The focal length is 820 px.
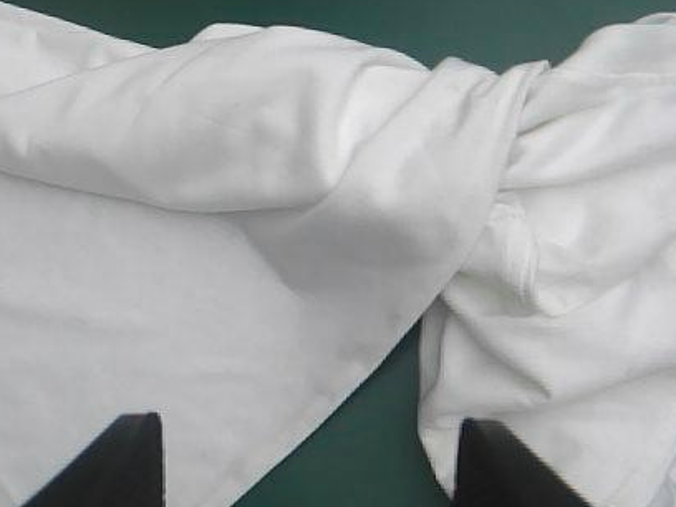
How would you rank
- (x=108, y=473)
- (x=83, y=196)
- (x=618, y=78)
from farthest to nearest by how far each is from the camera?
(x=83, y=196), (x=618, y=78), (x=108, y=473)

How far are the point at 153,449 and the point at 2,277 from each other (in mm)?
319

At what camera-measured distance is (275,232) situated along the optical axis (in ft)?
1.214

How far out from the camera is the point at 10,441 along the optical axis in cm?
38.0

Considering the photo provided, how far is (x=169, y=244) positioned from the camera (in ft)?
1.252

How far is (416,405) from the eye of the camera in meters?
0.351

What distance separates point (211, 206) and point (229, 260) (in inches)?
1.05

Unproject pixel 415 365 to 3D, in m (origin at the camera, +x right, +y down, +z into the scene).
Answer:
(0.033, 0.048, 0.354)

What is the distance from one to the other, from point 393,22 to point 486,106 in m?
0.096

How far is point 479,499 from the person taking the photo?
107 millimetres

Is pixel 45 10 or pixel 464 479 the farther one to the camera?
pixel 45 10

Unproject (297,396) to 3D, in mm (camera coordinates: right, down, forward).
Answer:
(-18, 63, 356)

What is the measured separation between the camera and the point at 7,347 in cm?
38.9

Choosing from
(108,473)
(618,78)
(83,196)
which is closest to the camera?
(108,473)

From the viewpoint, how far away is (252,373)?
0.362 meters

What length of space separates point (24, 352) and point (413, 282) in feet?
0.620

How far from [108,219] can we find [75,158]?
0.110ft

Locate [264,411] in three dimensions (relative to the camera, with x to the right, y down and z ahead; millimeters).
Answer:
(-32, 69, 357)

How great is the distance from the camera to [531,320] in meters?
0.339

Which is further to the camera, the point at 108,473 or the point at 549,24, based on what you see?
the point at 549,24

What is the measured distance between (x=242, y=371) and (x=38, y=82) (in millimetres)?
183

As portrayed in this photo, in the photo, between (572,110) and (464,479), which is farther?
(572,110)

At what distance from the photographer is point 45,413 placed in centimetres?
37.9
